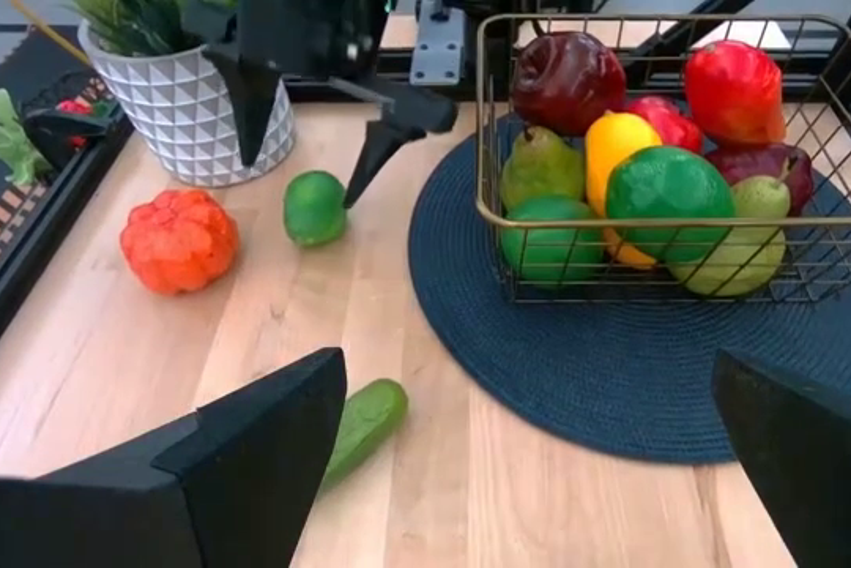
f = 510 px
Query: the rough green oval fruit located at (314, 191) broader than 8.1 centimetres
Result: no
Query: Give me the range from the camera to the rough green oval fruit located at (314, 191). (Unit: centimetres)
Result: roughly 39.2 centimetres
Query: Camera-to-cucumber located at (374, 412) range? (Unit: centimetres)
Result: roughly 30.4 centimetres
